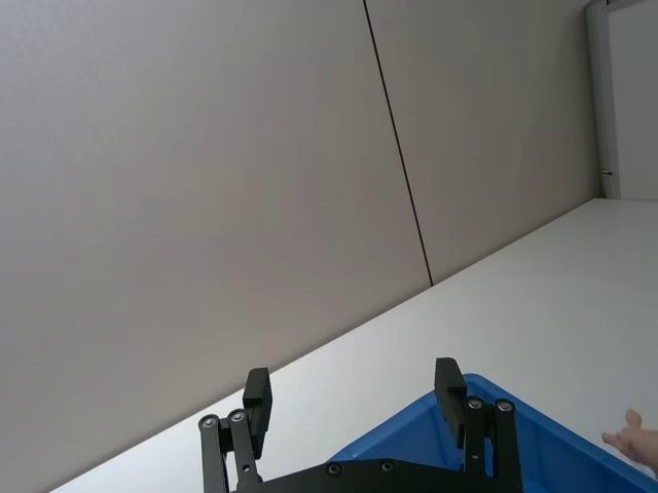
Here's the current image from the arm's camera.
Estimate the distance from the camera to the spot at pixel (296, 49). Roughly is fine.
Approximately 51 cm.

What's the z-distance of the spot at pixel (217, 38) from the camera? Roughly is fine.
Its depth is about 47 cm.

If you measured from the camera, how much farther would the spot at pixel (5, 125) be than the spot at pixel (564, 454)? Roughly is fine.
It's 13 cm farther away.

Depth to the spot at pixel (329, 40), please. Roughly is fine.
Looks like 53 cm.

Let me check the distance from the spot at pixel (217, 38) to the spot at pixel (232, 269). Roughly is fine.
I get 28 cm.

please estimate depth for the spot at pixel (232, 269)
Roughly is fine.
I'd say 52 cm.

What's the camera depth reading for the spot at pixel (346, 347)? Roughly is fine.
It's roughly 56 cm from the lens.

